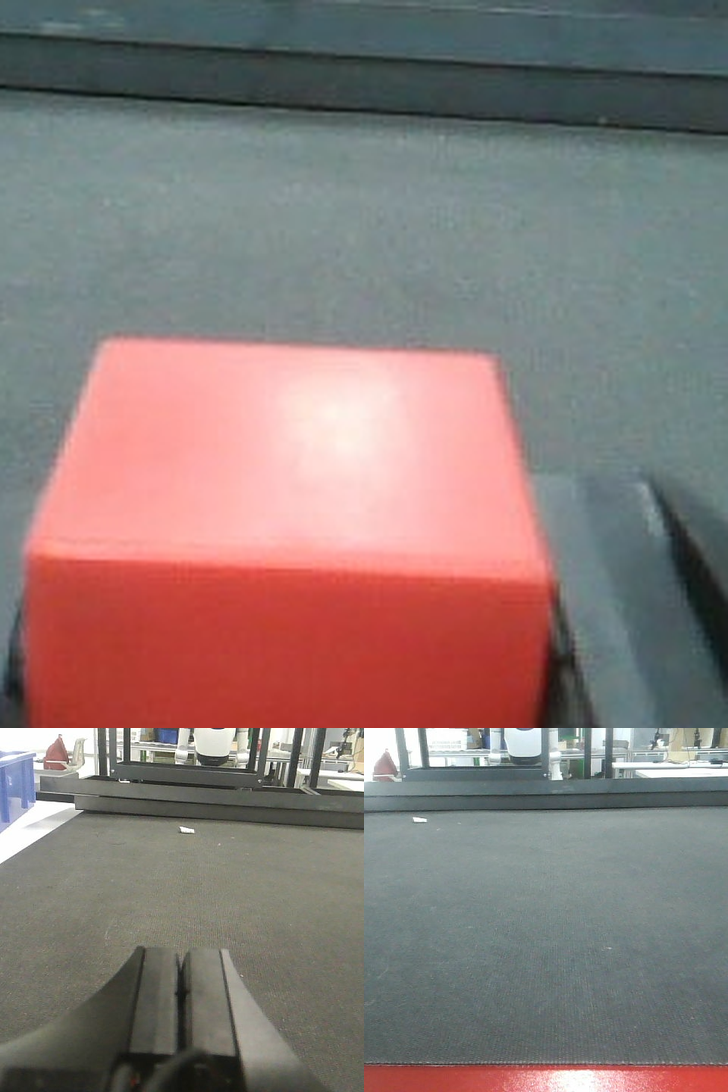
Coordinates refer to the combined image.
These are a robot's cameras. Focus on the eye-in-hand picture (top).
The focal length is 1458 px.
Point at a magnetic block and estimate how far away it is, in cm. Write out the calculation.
Position in the image: (293, 644)
Edge pixels: (22, 638), (549, 638)
Span in the image = 549 - 22 = 527 px
Actual span ≈ 3.1 cm
Distance = focal length × actual span / span in the image = 1458 × 3.1 / 527 = 8.6 cm
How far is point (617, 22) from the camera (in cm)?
93.8
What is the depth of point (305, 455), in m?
0.096
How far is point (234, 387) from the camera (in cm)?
10.4
